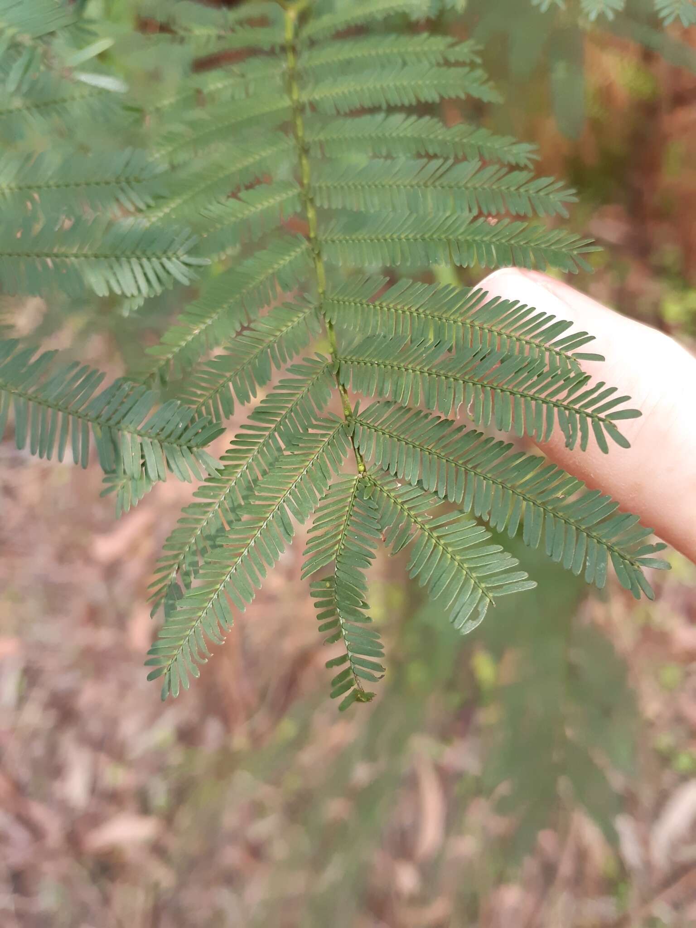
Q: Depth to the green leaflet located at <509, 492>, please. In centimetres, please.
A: Approximately 13 cm
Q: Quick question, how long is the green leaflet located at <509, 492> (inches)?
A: Approximately 2 in
